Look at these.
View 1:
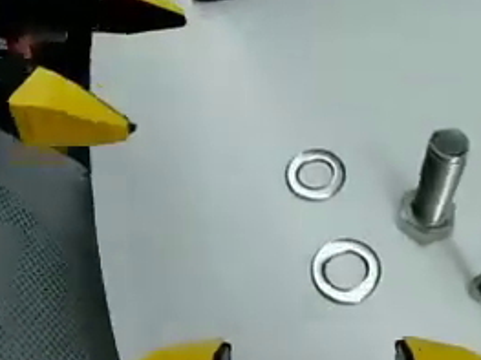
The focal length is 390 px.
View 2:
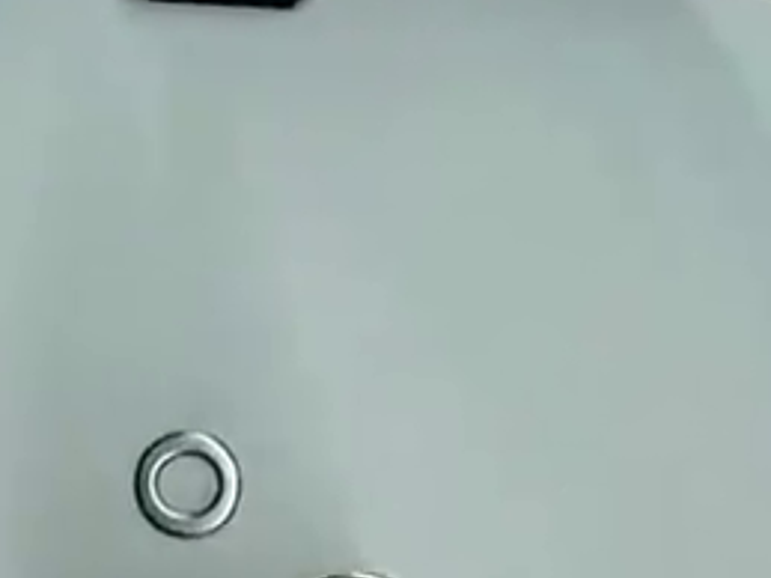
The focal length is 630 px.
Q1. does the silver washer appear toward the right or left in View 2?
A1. left

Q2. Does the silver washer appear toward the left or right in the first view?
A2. right

